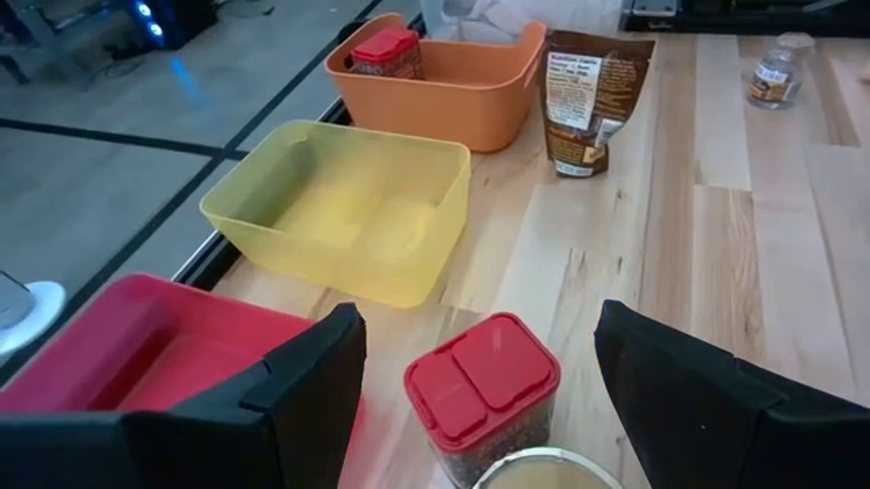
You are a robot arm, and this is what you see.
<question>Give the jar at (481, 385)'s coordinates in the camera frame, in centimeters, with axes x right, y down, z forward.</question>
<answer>(2.0, 6.2, 20.2)</answer>
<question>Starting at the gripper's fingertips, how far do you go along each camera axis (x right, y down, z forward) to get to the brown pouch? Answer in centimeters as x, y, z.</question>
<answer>(11.0, -16.2, 23.1)</answer>
